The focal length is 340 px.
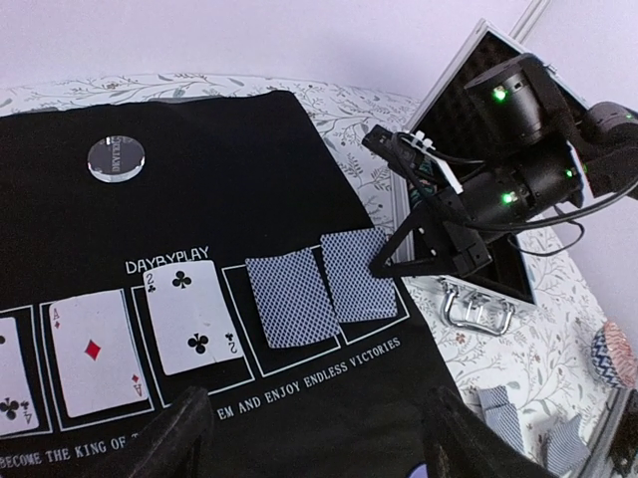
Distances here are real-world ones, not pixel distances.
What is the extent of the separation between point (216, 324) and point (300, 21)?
1.435 ft

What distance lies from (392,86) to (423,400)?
58.4 cm

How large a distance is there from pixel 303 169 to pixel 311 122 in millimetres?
91

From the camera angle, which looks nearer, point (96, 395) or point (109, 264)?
point (96, 395)

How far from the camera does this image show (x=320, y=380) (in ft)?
0.808

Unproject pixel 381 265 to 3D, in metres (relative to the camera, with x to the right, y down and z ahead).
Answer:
(0.058, 0.028, 0.299)

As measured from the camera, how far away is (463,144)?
444 mm

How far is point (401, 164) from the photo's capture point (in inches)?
10.55

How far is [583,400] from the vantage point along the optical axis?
34.0 centimetres

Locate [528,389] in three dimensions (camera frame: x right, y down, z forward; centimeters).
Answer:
(25.1, 18.4, 31.8)

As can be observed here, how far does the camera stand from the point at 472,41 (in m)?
0.314

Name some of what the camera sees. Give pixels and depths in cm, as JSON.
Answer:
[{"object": "silver disc", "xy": [115, 159], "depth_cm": 29.0}]

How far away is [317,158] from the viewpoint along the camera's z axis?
393 millimetres

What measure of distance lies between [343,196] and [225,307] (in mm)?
180

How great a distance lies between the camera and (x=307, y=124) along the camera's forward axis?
42.3cm

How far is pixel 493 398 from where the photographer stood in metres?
0.293

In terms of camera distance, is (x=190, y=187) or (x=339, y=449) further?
(x=190, y=187)

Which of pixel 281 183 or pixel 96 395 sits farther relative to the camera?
pixel 281 183
